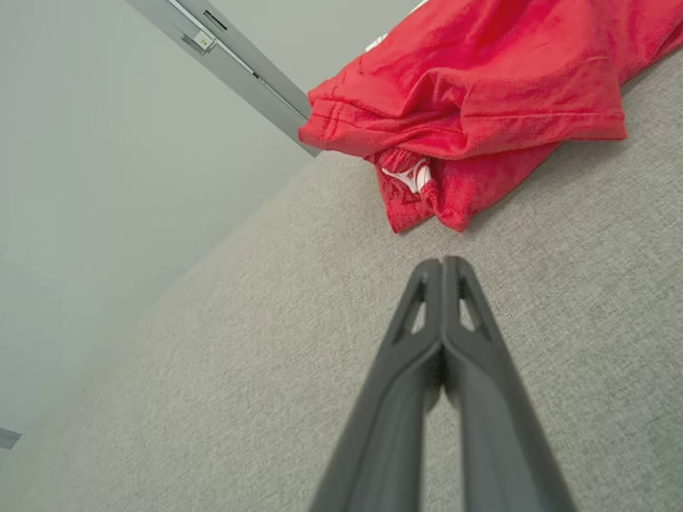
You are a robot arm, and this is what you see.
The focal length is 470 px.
Looking through the camera, pixel column 263, row 332 is about 310 millimetres away.
Looking through the camera, pixel column 520, row 90 is about 179 millimetres away.
Looking through the camera, pixel column 345, row 320 is about 252 millimetres away.
Looking through the camera, pixel column 512, row 5 is about 208 millimetres away.
